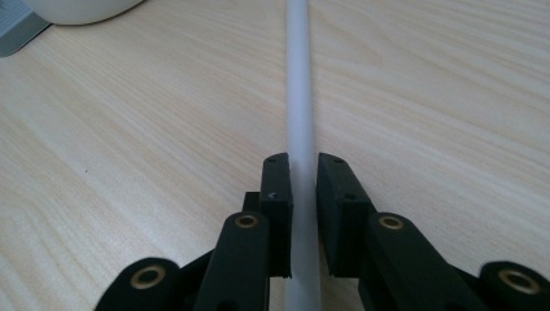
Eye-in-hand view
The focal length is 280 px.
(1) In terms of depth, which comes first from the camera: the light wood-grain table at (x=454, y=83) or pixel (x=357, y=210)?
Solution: pixel (x=357, y=210)
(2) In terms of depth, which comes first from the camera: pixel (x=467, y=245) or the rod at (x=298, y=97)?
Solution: pixel (x=467, y=245)
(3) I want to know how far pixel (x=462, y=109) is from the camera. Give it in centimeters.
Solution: roughly 12.7 cm
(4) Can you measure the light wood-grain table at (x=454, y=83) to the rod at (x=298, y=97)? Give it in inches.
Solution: roughly 3.0 in
